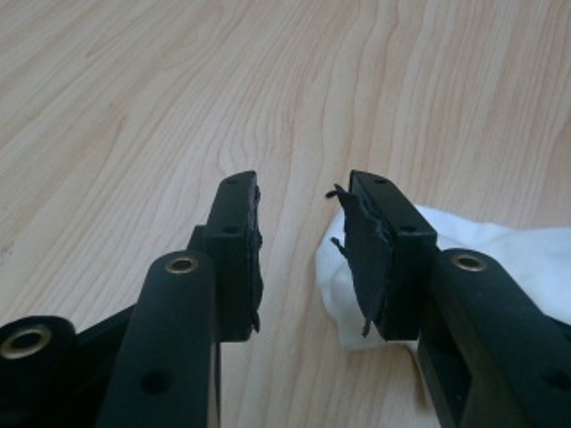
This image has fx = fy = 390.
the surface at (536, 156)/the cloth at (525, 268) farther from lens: surface at (536, 156)
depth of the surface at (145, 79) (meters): 0.246
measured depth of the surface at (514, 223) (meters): 0.175
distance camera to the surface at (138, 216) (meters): 0.190
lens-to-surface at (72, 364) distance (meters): 0.062
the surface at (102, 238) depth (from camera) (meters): 0.184
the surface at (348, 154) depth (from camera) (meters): 0.203
